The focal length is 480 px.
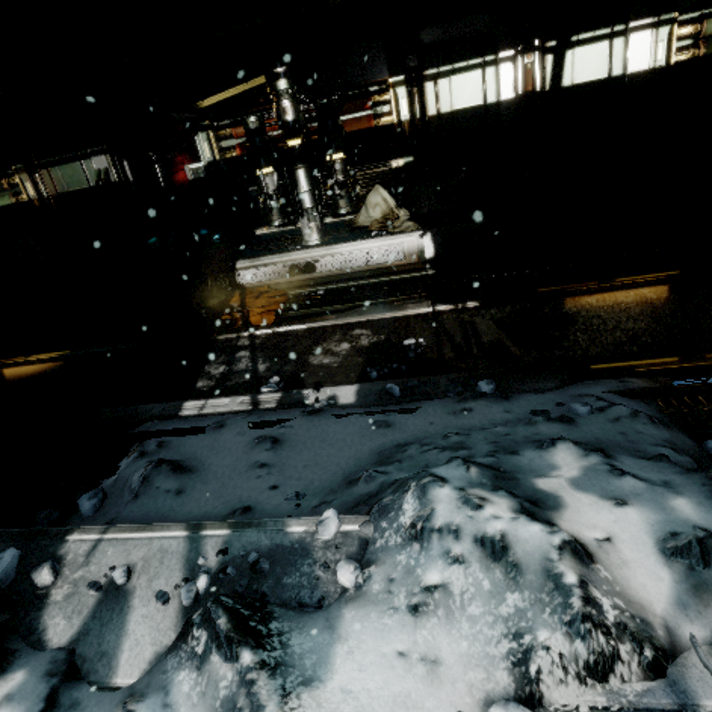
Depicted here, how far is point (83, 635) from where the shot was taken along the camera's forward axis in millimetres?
1898

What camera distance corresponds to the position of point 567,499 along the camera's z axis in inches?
78.2

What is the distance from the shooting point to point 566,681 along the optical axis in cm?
147

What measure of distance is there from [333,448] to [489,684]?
6.56ft

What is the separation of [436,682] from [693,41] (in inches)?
369

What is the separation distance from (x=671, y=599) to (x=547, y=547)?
16.2 inches

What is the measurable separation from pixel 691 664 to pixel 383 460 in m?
1.73

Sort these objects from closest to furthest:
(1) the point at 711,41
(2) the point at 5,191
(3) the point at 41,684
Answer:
(3) the point at 41,684
(1) the point at 711,41
(2) the point at 5,191

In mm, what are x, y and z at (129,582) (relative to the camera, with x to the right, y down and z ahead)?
(-1010, 1004, 2102)

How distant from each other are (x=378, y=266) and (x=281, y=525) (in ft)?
16.8

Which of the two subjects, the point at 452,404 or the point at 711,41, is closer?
the point at 452,404

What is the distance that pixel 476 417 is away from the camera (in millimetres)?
3360

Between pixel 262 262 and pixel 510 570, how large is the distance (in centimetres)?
636

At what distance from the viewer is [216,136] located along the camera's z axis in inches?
329

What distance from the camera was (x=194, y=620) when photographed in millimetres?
1680

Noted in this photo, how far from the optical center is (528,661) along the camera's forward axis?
58.5 inches

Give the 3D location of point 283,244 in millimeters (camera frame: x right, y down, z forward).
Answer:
(-1207, -1836, 7837)

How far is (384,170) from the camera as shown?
845 centimetres

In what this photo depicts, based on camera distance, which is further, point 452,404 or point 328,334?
point 328,334

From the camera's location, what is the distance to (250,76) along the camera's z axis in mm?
7209

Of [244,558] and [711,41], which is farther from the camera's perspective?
[711,41]

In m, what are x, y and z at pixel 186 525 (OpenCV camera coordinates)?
(-0.85, 0.84, 2.37)

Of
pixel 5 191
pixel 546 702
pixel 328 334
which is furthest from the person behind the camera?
pixel 5 191
